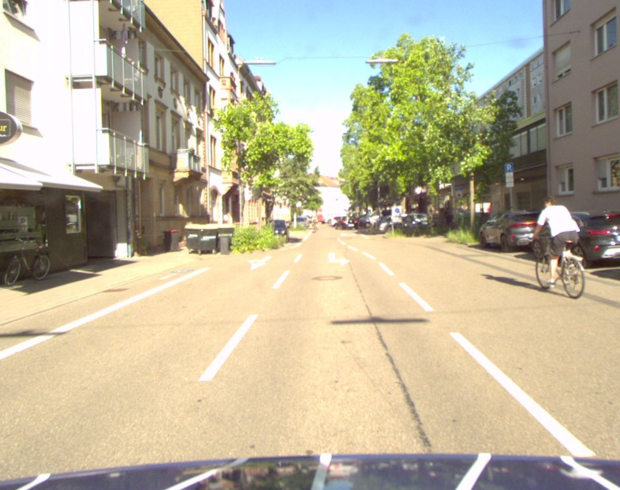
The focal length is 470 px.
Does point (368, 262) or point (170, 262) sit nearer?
point (368, 262)

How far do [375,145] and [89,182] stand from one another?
30057mm

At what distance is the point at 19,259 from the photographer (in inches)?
475

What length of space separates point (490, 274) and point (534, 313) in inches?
195

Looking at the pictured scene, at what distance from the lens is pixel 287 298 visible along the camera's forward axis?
31.8ft

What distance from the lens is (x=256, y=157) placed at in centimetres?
2294

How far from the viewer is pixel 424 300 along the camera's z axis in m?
9.06

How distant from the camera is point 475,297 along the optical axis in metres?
9.20

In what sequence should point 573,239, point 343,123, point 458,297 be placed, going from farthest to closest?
point 343,123, point 458,297, point 573,239

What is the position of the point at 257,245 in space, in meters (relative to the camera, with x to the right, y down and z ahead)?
(-2.49, -0.02, 22.98)

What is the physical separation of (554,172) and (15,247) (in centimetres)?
2215

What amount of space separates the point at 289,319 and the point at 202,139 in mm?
25208

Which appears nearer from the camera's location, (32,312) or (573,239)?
(573,239)

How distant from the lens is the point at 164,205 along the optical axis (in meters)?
24.0

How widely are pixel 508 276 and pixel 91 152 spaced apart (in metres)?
12.9

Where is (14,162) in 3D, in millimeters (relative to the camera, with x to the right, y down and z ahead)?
(-7741, -2193, 12528)

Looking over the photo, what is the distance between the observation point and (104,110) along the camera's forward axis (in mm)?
17310

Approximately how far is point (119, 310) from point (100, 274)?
6.41m

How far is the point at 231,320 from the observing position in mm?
7999

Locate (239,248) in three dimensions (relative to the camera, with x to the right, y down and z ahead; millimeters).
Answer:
(-3269, 154, 22227)

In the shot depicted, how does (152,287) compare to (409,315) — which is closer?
(409,315)

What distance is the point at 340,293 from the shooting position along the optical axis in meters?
10.1

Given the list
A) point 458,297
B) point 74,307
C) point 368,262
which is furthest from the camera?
point 368,262
